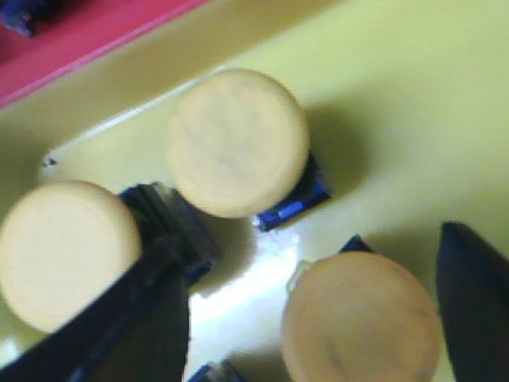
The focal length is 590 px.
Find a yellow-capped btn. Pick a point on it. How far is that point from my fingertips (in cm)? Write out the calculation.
Where the fingertips would meet: pixel (320, 276), depth ≈ 11.7 cm
Yellow-capped btn: pixel (70, 239), depth ≈ 15.3 cm
Ahead = object depth - fingertip depth = 15.3 - 11.7 = 3.6 cm
Right of the fingertips ≈ -6.3 cm
Down from the fingertips ≈ 0.0 cm
Total distance = √(ahead² + right² + down²) = √(3.6² + (-6.3)² + 0.0²) = 7.3 cm
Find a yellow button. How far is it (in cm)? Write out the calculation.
Position in the image: (238, 151)
Edge pixels: (238, 70), (238, 216)
Apparent span = 216 - 70 = 146 px
Physical span ≈ 3.8 cm
Depth = focal length × physical span / apparent span = 590 × 3.8 / 146 = 15.4 cm
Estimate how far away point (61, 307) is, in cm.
15.0
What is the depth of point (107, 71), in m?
0.218
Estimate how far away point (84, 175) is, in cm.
23.7
